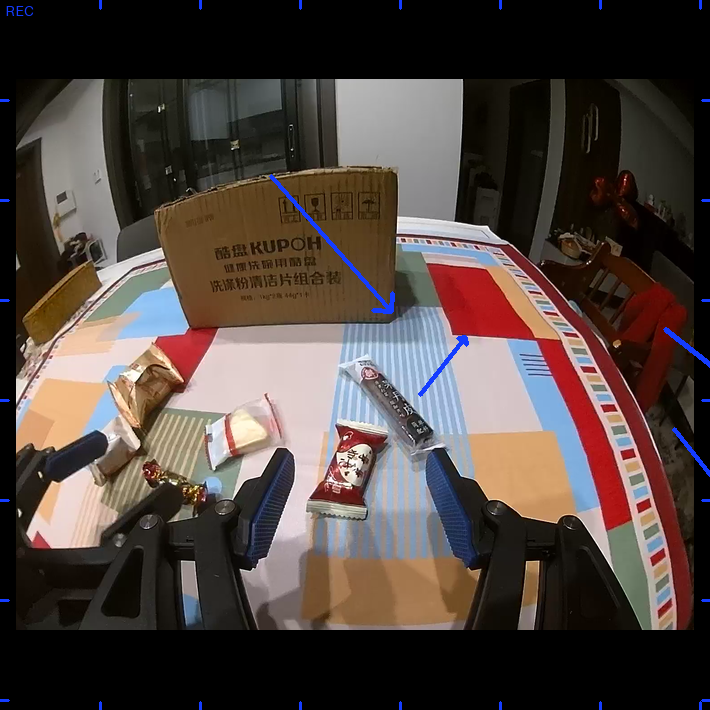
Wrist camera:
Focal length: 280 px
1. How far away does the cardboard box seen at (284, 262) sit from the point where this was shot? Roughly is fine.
Depth: 9 inches.
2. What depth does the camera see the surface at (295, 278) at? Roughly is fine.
The depth is 10 inches.
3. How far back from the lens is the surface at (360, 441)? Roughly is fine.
6 inches from the camera.
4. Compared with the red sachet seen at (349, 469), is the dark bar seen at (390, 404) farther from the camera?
Yes
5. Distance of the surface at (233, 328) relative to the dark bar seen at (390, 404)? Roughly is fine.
8 inches or so.
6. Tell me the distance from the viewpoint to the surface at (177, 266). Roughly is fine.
9 inches.
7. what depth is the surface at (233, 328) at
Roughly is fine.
Maybe 11 inches.
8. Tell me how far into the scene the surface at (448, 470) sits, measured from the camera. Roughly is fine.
4 inches from the camera.
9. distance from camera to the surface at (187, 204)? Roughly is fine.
I'd say 8 inches.
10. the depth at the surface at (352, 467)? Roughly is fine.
I'd say 6 inches.
